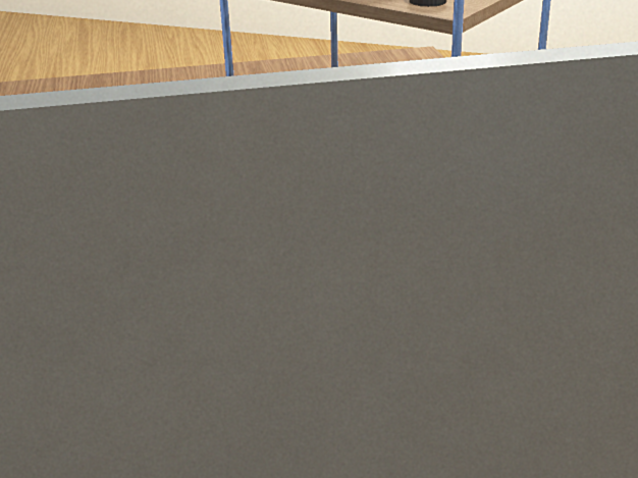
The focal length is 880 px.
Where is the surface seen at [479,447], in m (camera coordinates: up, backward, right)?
(-0.141, -0.592, 0.108)

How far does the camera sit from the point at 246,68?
158.4cm

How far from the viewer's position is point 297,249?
48.7 centimetres

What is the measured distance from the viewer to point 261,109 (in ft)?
1.450

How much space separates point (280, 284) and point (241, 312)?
0.092 ft

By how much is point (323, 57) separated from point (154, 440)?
1.188m

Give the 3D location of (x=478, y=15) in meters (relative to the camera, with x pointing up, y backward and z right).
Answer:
(0.250, -0.977, 0.178)

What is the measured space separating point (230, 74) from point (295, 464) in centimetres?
72.1

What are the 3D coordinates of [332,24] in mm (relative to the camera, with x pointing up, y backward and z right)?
(327, -1340, 21)

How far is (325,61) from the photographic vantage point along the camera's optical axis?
160.7 cm

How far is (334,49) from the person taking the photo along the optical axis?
1.359 metres

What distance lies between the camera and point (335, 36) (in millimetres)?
1349

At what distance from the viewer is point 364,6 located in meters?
1.007

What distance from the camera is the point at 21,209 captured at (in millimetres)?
445

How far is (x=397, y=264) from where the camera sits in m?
0.505
